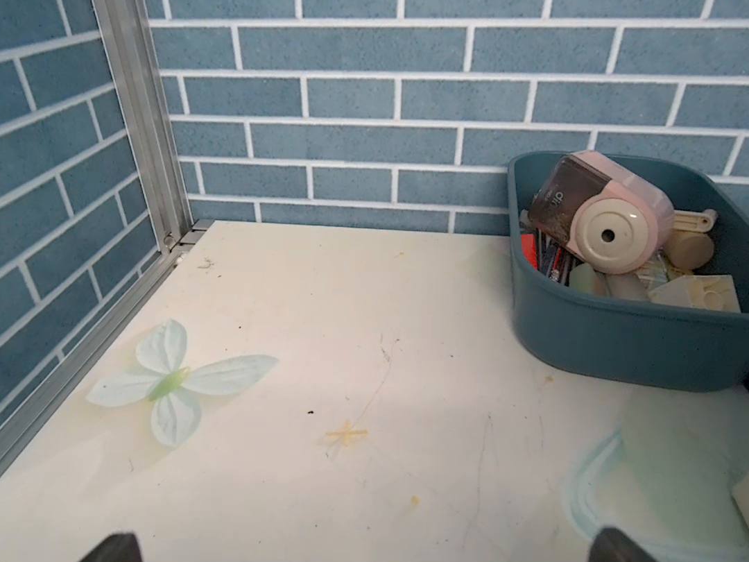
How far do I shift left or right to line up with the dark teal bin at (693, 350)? 0.188 m to the right
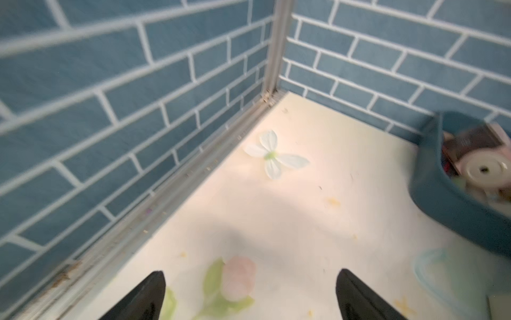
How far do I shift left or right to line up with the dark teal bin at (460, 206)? 0.277 m to the right
